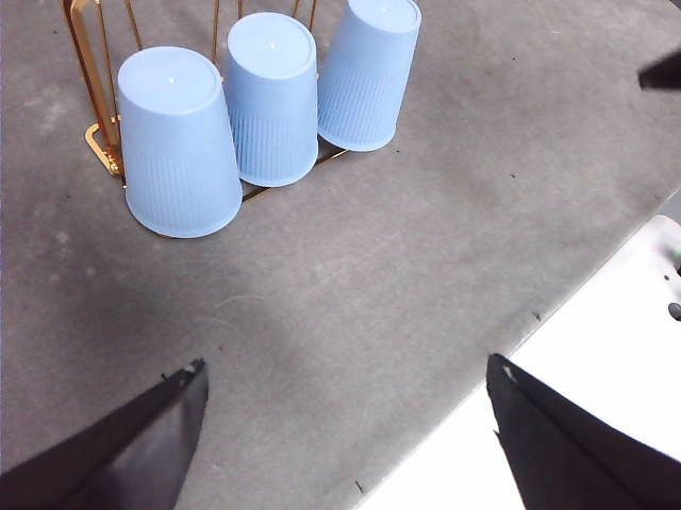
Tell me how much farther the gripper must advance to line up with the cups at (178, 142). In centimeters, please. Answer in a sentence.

Measured along the approach axis, the fingertips are short of the cups at (178, 142) by 18.1 centimeters.

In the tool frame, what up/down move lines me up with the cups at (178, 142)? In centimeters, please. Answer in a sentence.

The up/down move of the end effector in its own frame that lines it up with the cups at (178, 142) is 3.4 centimeters up.

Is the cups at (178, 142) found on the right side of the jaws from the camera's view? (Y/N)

N.

